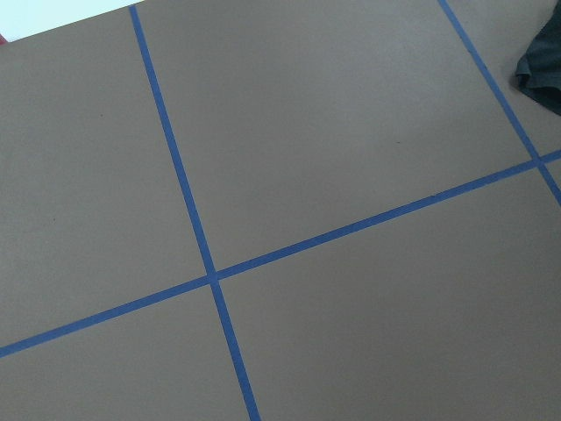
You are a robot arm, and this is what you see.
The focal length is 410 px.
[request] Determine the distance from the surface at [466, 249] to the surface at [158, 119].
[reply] About 395 millimetres.
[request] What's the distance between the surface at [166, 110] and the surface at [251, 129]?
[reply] About 111 millimetres.
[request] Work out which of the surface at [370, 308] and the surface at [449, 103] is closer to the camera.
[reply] The surface at [370, 308].
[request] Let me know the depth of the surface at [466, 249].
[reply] About 451 millimetres.
